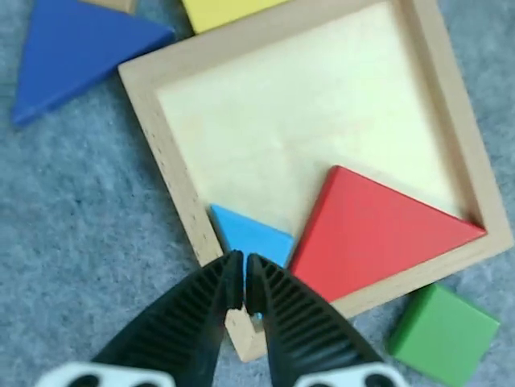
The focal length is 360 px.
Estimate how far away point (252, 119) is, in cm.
14.2
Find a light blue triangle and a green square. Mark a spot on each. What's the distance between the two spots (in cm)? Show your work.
Light blue triangle: at (251, 234), depth: about 14.0 cm
Green square: at (442, 332), depth: about 14.9 cm
Difference across the image: about 8.8 cm
Depth difference = 14.9 - 14.0 = 0.9 cm
Straight-line distance = sqrt(difference across the image^2 + depth difference^2) = sqrt(8.8^2 + 0.9^2) = 8.8 cm
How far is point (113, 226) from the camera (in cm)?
14.2
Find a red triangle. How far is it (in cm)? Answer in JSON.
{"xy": [370, 230], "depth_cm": 14.2}
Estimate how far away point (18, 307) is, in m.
0.14
